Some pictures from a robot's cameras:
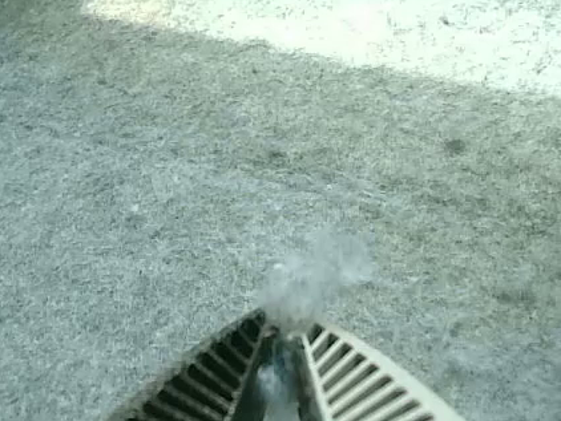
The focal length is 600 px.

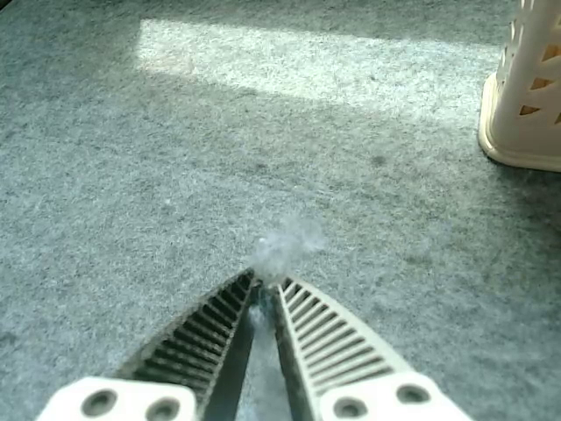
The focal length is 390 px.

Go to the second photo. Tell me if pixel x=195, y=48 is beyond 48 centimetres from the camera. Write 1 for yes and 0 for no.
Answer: 0
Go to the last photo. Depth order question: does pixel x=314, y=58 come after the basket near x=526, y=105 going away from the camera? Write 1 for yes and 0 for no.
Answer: 1
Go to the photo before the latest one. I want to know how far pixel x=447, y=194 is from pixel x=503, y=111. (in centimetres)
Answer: 4.4 centimetres
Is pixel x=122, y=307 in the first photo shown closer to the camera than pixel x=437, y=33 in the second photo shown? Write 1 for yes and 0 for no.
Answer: 1
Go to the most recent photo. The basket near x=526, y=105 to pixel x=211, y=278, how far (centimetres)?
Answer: 17.1 centimetres
